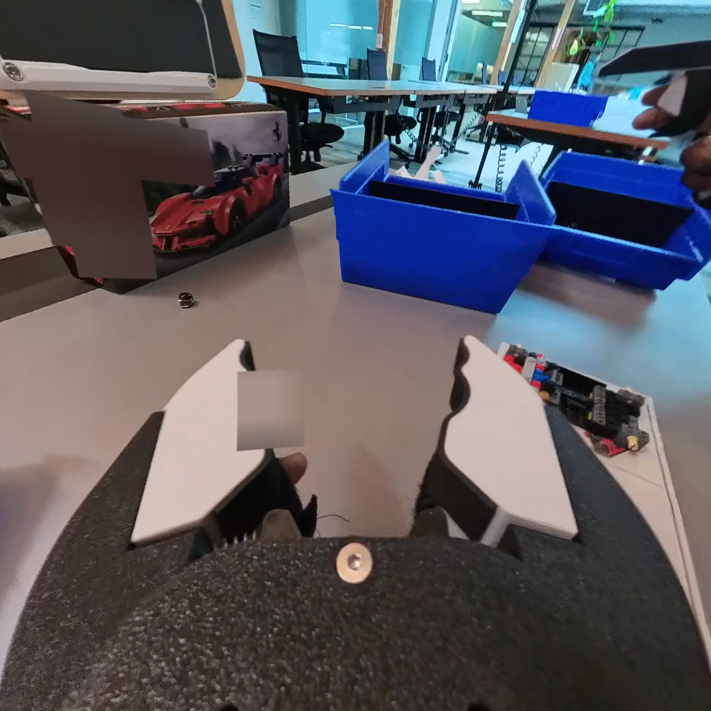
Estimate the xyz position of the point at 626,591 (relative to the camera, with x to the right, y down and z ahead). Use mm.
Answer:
(44, 39, 49)

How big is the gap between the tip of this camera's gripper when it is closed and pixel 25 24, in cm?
41.3

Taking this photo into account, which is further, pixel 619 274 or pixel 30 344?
pixel 619 274

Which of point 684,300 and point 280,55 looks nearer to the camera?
point 684,300

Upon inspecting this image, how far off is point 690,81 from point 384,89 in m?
2.72

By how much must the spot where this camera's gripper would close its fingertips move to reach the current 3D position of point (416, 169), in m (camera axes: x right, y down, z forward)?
(0.743, -2.262, 3.495)

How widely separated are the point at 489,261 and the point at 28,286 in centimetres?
46.5

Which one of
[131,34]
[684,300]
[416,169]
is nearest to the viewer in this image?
[131,34]

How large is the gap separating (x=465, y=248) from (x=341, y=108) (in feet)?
8.13

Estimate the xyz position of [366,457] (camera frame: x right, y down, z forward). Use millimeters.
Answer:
(8, 68, 199)

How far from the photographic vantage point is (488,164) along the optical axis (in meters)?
3.97

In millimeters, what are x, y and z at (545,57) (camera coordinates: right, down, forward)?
(3092, -4838, 4850)

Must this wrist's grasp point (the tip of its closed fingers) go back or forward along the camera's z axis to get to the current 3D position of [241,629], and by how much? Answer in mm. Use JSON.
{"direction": "back", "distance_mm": 101}

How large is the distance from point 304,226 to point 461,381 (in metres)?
0.45

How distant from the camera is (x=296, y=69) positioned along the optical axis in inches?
100.57

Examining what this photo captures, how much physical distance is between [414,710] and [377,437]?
0.17m

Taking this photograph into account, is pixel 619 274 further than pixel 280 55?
No

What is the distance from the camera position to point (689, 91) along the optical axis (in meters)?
0.24

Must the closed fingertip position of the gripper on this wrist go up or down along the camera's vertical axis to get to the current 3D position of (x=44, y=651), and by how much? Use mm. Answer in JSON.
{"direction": "down", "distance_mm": 52}

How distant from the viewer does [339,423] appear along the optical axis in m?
0.22

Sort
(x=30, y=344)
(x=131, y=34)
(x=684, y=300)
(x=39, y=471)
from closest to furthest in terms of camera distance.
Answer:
(x=39, y=471) < (x=30, y=344) < (x=131, y=34) < (x=684, y=300)

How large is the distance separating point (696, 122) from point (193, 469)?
0.44 m

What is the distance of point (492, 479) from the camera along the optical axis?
0.219ft

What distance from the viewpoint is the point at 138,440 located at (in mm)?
77

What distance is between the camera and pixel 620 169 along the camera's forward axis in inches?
21.22

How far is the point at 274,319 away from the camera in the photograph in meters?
0.30

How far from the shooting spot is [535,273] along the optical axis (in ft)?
1.37
